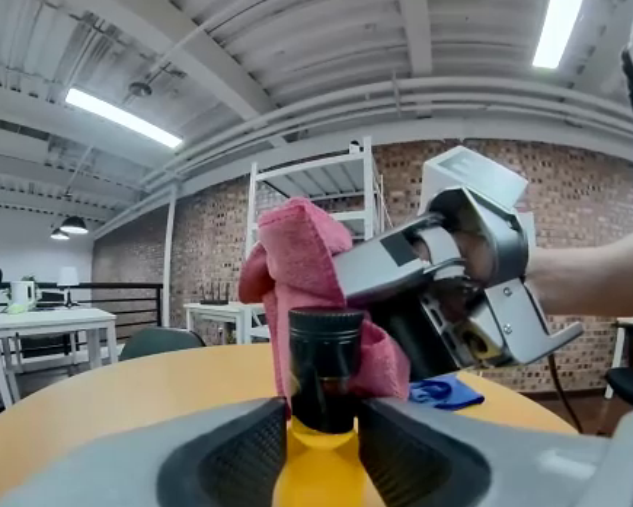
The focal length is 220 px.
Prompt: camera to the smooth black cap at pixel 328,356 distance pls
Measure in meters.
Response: 0.083

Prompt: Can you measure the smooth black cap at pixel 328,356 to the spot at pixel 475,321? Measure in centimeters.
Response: 8.6

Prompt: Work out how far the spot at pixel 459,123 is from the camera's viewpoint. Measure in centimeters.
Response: 179.7

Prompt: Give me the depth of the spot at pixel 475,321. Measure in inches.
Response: 4.0

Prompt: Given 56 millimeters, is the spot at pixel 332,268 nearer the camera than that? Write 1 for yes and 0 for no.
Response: 0

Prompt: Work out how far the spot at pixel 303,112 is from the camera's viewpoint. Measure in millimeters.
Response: 2261

